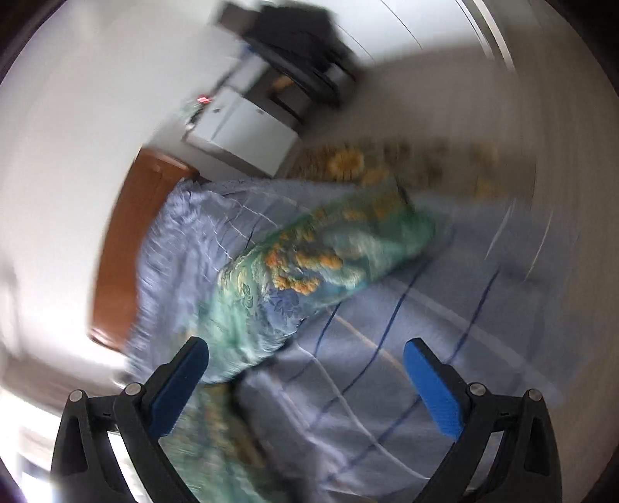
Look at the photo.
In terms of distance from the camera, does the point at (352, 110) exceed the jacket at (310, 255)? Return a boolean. true
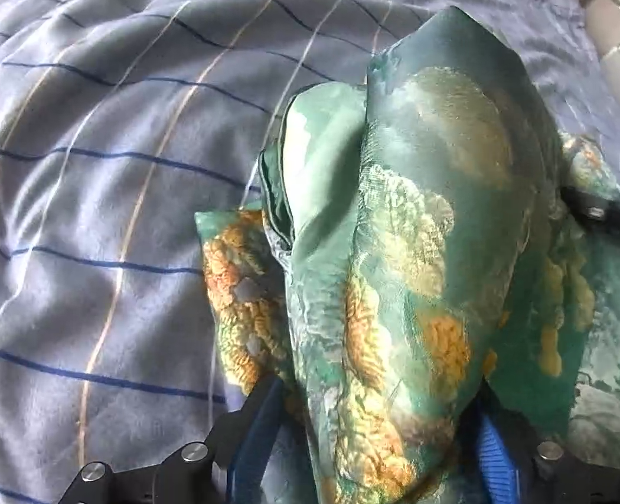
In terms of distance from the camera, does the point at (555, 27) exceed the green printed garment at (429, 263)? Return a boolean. true
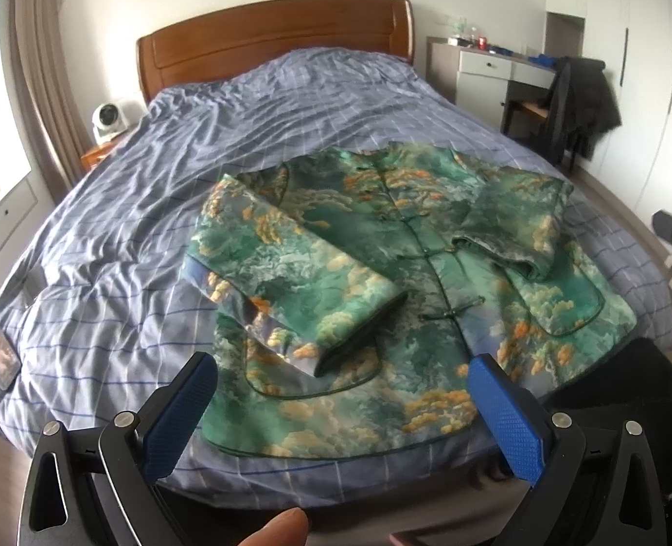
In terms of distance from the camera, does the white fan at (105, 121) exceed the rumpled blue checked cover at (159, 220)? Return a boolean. true
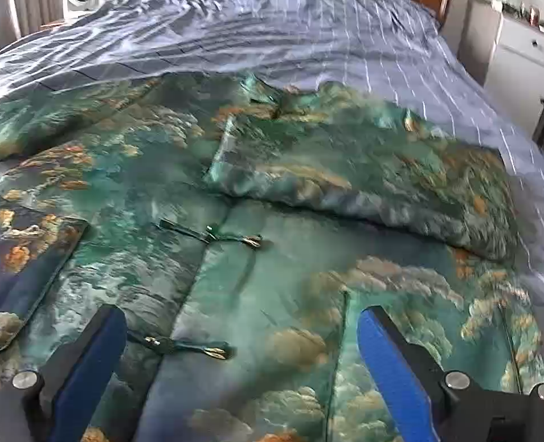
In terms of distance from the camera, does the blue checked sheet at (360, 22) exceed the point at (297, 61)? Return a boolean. true
